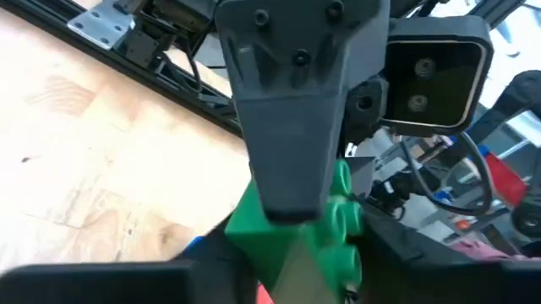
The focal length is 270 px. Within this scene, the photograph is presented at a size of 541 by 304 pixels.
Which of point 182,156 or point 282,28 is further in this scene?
point 182,156

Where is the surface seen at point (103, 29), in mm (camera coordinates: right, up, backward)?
(-227, 169, -364)

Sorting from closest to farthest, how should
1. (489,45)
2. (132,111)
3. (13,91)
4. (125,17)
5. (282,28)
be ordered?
(282,28), (489,45), (13,91), (132,111), (125,17)

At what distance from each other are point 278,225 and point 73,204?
232 mm

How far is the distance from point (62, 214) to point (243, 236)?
0.218m

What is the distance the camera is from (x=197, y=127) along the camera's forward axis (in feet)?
1.335

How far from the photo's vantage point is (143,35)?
1.145ft

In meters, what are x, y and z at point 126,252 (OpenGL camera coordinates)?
(-0.122, -0.082, -0.227)

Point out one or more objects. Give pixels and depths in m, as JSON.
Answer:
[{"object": "studs", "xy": [348, 212], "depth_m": 0.080}]

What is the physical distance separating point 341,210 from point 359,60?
0.047 meters

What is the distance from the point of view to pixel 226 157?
1.328ft

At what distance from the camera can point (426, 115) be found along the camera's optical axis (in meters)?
0.138

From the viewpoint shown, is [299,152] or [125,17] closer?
[299,152]

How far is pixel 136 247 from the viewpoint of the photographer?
9.26 inches

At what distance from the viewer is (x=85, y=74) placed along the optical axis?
325 millimetres

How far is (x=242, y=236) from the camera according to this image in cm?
6.7

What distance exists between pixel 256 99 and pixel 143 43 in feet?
1.152

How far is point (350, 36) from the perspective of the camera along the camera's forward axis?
79 millimetres
